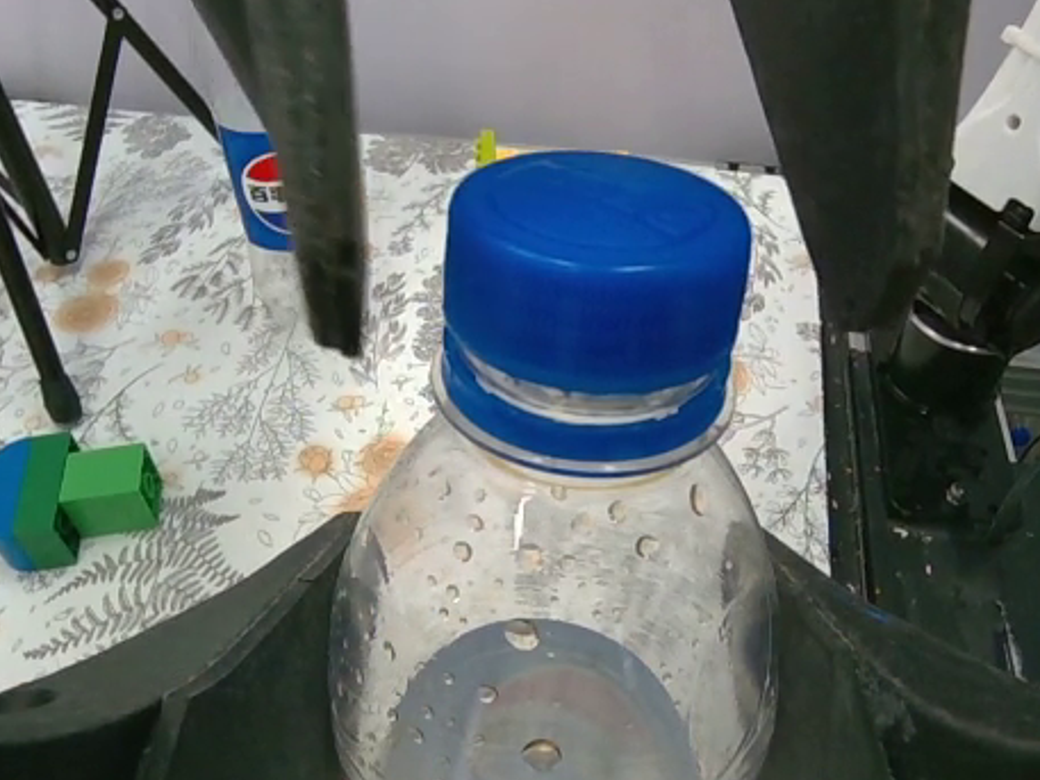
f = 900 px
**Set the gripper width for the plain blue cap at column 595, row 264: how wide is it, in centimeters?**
2.8 centimeters

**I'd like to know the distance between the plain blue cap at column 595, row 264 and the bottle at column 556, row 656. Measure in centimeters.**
4.3 centimeters

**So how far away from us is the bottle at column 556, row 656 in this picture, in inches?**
3.7 inches

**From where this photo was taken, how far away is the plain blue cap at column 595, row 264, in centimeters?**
7.5 centimeters

